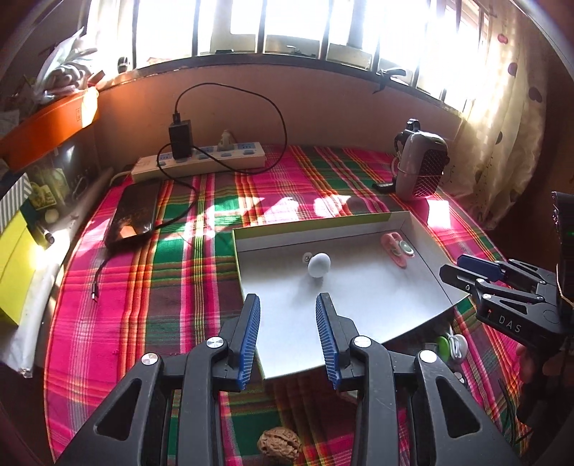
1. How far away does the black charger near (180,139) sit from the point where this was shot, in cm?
About 33.0 centimeters.
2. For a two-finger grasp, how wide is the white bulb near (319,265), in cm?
About 2.4 centimeters.
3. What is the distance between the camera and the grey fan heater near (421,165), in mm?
About 304 millimeters.
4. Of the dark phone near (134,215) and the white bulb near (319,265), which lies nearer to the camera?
The white bulb.
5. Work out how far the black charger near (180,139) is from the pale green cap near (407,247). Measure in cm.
About 39.6 centimeters.
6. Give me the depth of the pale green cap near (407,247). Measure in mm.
About 245 millimeters.
